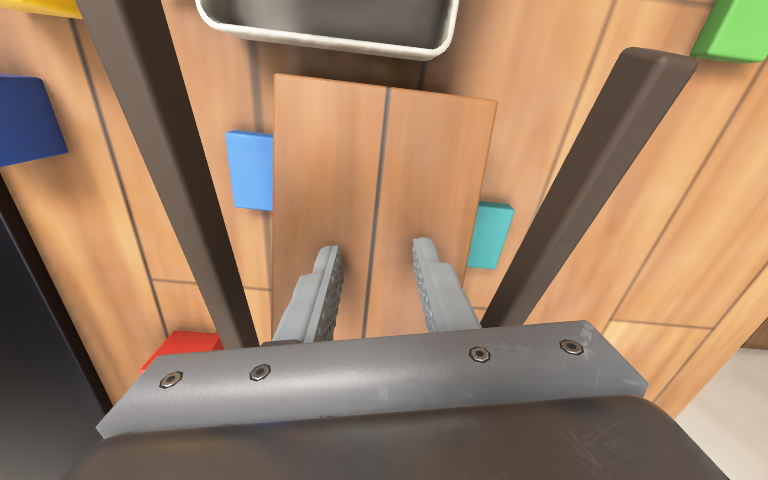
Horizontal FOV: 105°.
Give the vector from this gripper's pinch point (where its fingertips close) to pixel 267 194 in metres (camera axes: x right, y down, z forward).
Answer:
(-0.075, -0.040, 0.037)

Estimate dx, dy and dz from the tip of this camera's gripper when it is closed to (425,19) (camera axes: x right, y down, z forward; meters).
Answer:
(0.026, -0.132, 0.001)

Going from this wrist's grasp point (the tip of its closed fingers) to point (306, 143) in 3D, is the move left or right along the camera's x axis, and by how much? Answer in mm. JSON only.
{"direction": "left", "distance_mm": 35}

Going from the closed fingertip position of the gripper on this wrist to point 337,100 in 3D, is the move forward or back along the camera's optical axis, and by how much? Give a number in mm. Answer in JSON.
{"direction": "back", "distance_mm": 19}

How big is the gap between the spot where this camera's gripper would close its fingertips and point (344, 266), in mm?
20

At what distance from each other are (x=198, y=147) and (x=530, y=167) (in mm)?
195

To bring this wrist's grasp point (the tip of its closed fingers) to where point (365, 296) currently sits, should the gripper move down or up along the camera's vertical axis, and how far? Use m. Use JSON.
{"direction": "down", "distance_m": 0.023}

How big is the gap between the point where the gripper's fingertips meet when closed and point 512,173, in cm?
11.7

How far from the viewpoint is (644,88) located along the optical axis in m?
0.070

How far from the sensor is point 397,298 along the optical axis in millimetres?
173

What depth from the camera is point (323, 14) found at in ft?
0.536

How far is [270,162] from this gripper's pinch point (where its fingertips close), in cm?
9.5

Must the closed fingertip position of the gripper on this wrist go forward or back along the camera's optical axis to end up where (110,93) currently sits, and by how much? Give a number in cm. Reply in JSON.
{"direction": "forward", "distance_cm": 2.0}

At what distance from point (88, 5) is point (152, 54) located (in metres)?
0.012

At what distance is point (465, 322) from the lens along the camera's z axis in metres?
0.096

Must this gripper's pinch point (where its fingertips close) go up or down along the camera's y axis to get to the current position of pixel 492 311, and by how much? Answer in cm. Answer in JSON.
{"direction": "down", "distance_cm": 2.3}

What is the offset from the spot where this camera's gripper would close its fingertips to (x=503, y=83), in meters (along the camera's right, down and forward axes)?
(0.076, -0.105, 0.018)

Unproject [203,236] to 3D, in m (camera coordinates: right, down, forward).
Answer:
(-0.062, -0.001, 0.102)

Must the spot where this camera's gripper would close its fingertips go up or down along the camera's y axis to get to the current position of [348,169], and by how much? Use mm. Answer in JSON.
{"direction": "up", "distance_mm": 46}

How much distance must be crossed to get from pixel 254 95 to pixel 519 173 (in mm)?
181
